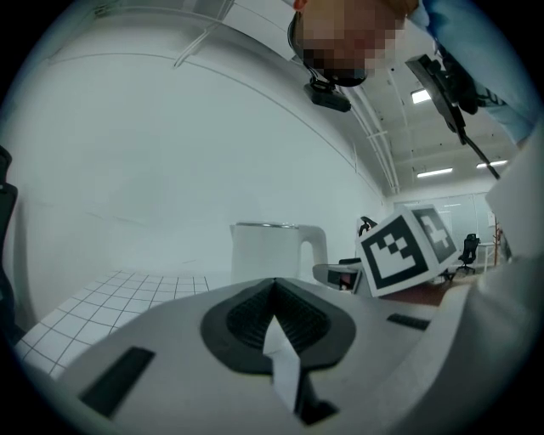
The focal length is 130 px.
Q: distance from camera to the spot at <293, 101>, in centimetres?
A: 115.4
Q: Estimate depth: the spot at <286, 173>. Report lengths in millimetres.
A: 1021
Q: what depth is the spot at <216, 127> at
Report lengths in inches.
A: 28.1
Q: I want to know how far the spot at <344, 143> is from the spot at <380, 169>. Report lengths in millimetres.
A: 1450
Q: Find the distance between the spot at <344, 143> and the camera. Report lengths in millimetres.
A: 1757
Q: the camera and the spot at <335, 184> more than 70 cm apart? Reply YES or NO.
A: YES
